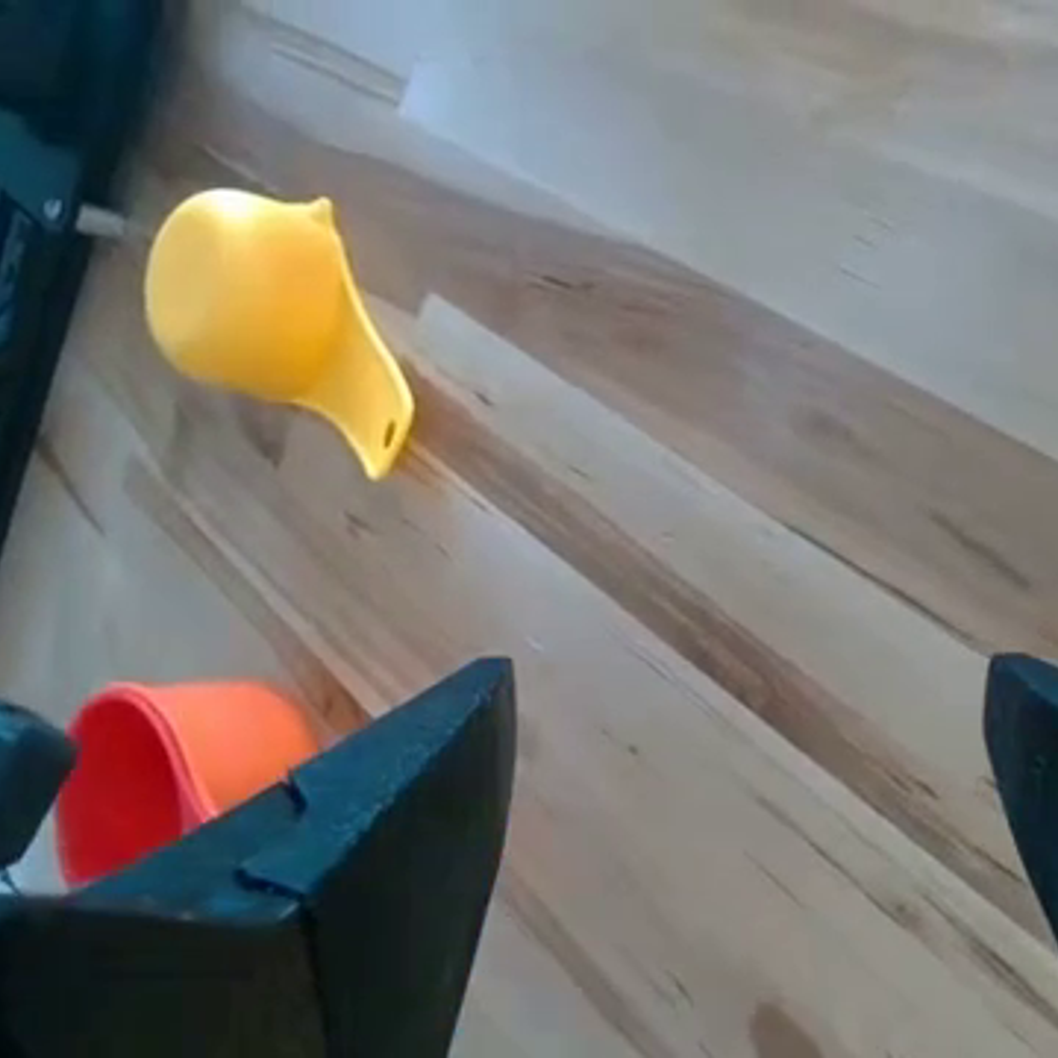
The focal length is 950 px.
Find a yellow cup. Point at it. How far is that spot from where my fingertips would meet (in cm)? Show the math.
Where the fingertips would meet: at (762, 691), depth ≈ 10.9 cm
Yellow cup: at (263, 327), depth ≈ 31.4 cm
Ahead = object depth - fingertip depth = 31.4 - 10.9 = 20.5 cm
Right of the fingertips ≈ -14.6 cm
Down from the fingertips ≈ -8.6 cm
Straight-line distance = sqrt(ahead^2 + right^2 + down^2) = sqrt(20.5^2 + (-14.6)^2 + (-8.6)^2) = 26.6 cm
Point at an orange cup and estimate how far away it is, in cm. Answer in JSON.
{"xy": [192, 745], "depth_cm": 28.5}
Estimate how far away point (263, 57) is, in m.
0.362
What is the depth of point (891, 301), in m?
0.220
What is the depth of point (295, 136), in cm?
34.9
